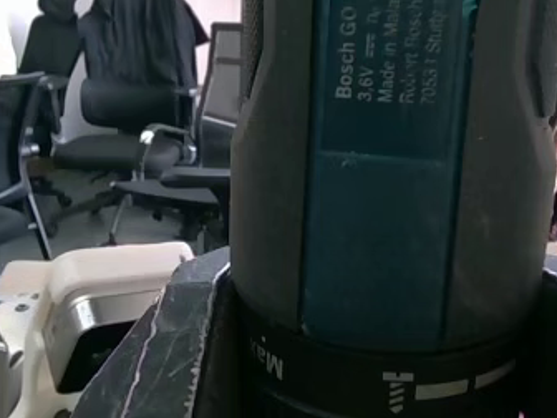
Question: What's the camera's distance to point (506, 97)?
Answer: Point (506, 97) lies at roughly 6.1 centimeters from the camera.

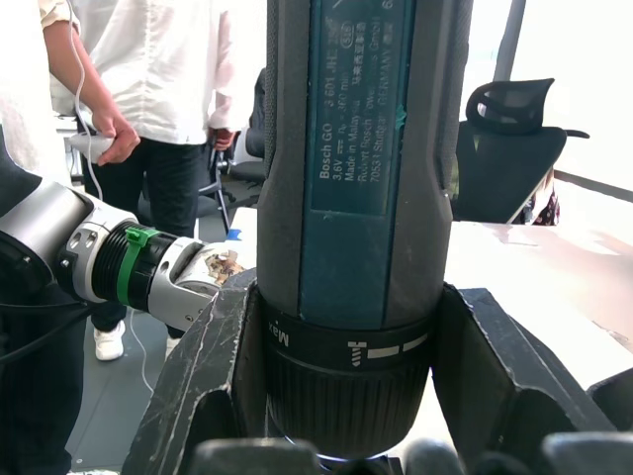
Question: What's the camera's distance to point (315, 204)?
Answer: Point (315, 204) lies at roughly 6.5 centimeters from the camera.

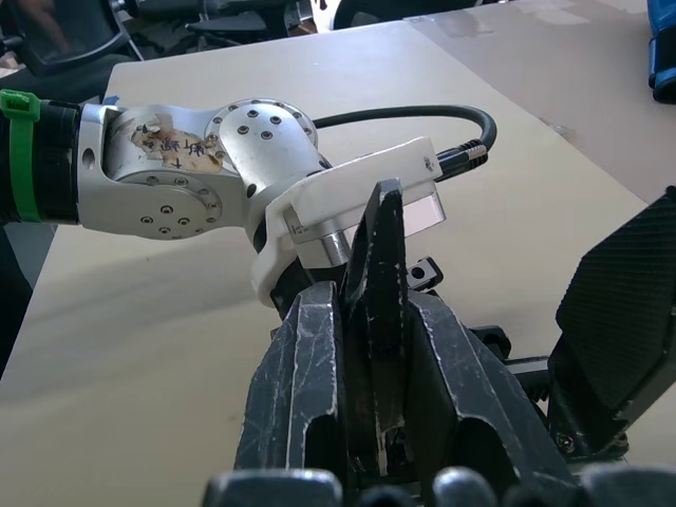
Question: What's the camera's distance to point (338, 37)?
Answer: Point (338, 37) lies at roughly 54.8 centimeters from the camera.

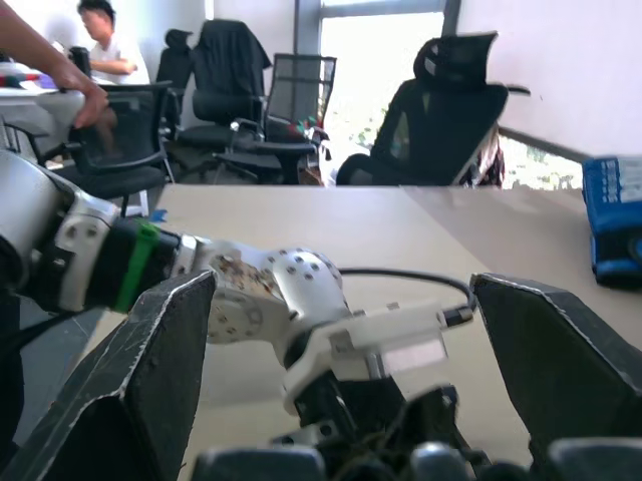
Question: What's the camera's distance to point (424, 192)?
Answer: Point (424, 192) lies at roughly 69.8 centimeters from the camera.

